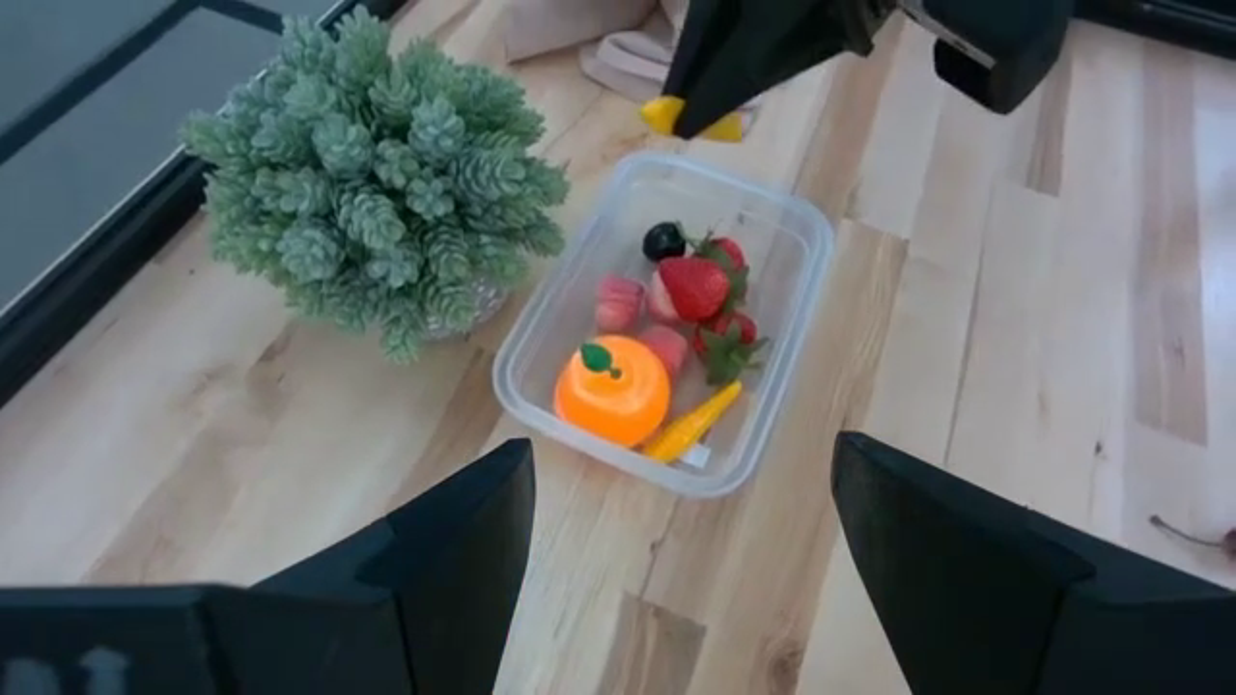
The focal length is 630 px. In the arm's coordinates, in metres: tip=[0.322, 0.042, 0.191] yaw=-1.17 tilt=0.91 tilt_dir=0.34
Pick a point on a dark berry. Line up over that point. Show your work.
Dark berry: pixel (665, 244)
Going straight down, the gripper lands at: (610, 632)
Gap right in the picture ≈ 0.026 m
Gap up in the picture ≈ 0.198 m
Picture right, in the arm's axes = (cos(yaw), sin(yaw)) = (cos(-1.17), sin(-1.17)) = (0.390, -0.921)
Picture up, in the arm's axes = (-sin(yaw), cos(yaw)) = (0.921, 0.390)
Move = gap right × picture right + gap up × picture up = 0.026 × (0.390, -0.921) + 0.198 × (0.921, 0.390) = (0.192, 0.053) m
Target = tip + move = (0.322, 0.042) + (0.192, 0.053) = (0.514, 0.095) m
Distance to move = √(0.192² + 0.053²) = 0.199 m
Lined up before moving (within 0.02 m)? 0.199 ≥ 0.02, so no
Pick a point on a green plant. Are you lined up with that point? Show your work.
Green plant: pixel (371, 172)
Going straight down, the gripper lands at: (610, 632)
Gap right in the picture ≈ -0.102 m
Gap up in the picture ≈ 0.144 m
Picture right, in the arm's axes = (cos(yaw), sin(yaw)) = (cos(-1.17), sin(-1.17)) = (0.390, -0.921)
Picture up, in the arm's axes = (-sin(yaw), cos(yaw)) = (0.921, 0.390)
Move = gap right × picture right + gap up × picture up = -0.102 × (0.390, -0.921) + 0.144 × (0.921, 0.390) = (0.093, 0.150) m
Target = tip + move = (0.322, 0.042) + (0.093, 0.150) = (0.415, 0.192) m
Distance to move = √(0.093² + 0.150²) = 0.176 m
Lined up (within 0.02 m)? 0.176 ≥ 0.02, so no
